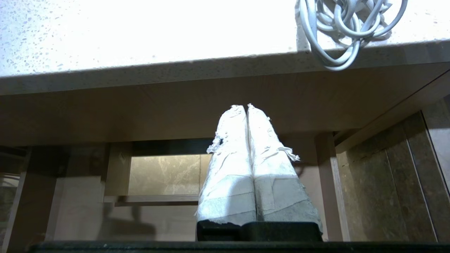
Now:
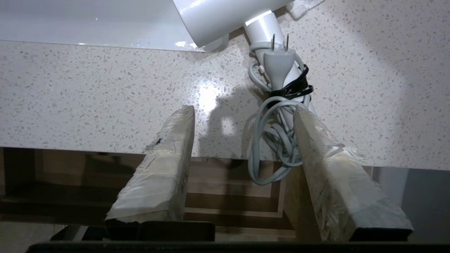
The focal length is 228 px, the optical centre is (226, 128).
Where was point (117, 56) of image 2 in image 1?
out of view
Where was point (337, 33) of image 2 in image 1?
out of view
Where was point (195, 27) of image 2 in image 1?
out of view
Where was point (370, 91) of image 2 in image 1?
out of view
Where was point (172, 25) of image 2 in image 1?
out of view
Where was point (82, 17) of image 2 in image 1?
out of view
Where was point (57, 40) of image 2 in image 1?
out of view
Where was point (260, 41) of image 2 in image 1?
out of view
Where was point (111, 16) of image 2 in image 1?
out of view
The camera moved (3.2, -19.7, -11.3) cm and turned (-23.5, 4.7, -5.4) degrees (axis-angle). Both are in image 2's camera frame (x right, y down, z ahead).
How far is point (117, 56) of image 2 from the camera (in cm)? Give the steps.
Match in image 1: out of view, so can't triangulate
Depth by eye ≈ 29.4 cm
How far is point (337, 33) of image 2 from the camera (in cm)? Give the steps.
Match in image 1: out of view, so can't triangulate
Depth by eye ≈ 28.8 cm
